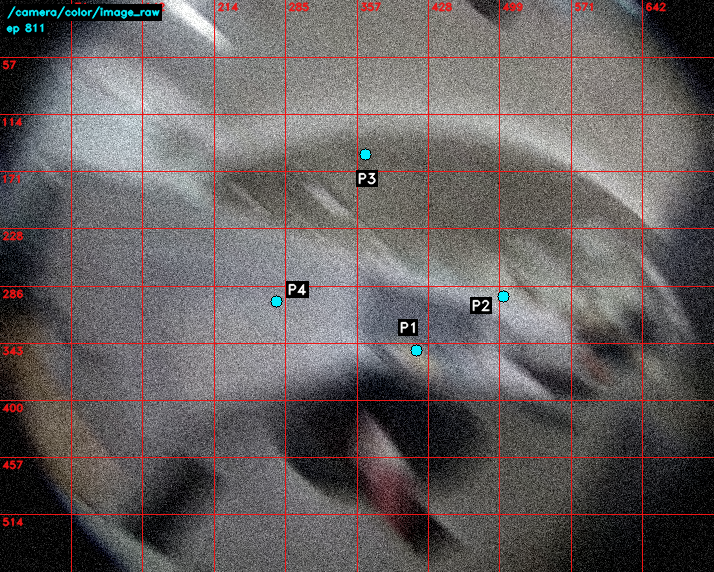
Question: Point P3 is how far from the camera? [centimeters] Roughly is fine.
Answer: It's 257 centimetres away.

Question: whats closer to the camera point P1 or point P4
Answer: Pretty sure it's point P4.

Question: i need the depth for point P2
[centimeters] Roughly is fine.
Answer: 26 centimetres from the camera.

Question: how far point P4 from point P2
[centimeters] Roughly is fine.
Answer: I get 36 centimetres.

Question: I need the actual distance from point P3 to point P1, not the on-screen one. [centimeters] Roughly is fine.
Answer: ~330 centimetres

